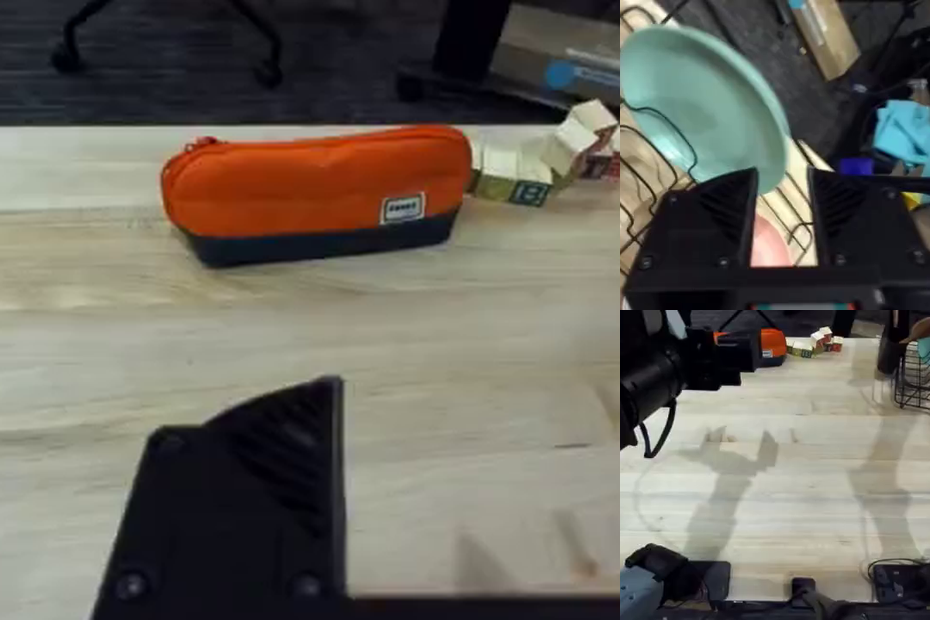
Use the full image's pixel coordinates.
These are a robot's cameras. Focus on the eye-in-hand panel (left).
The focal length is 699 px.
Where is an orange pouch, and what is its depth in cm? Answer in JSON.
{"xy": [315, 187], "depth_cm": 49.4}
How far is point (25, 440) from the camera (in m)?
0.454
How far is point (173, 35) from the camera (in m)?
1.950
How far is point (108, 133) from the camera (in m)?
0.596
